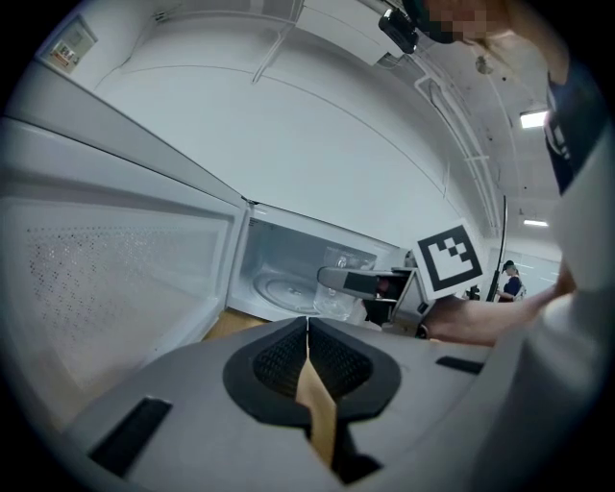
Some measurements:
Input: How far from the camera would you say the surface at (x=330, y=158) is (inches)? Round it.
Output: Roughly 40 inches from the viewpoint.
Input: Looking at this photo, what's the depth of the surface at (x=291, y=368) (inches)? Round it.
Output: Around 3 inches.
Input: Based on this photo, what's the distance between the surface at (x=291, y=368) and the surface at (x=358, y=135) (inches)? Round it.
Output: 61 inches
